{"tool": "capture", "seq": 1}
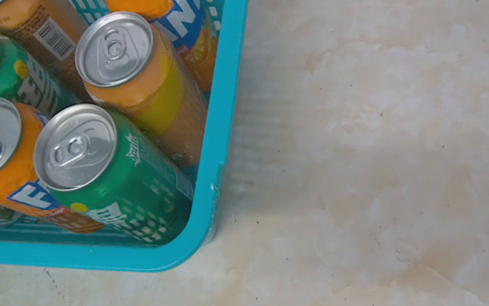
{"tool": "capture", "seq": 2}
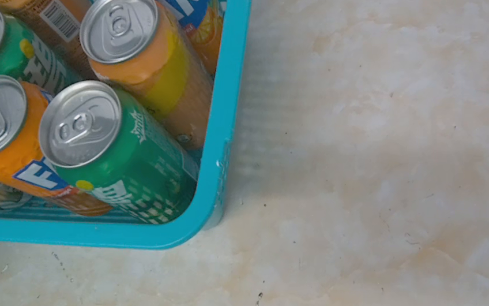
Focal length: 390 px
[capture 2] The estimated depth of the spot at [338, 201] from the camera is 0.298 m.
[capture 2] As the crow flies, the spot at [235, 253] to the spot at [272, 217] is 0.040 m.
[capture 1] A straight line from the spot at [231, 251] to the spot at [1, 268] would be 0.217 m long.
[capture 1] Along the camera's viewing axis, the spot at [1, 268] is 0.378 m out.
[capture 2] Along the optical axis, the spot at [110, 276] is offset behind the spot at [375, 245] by 0.058 m.
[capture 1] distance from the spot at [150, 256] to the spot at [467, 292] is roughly 0.222 m
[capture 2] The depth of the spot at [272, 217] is 0.310 m.
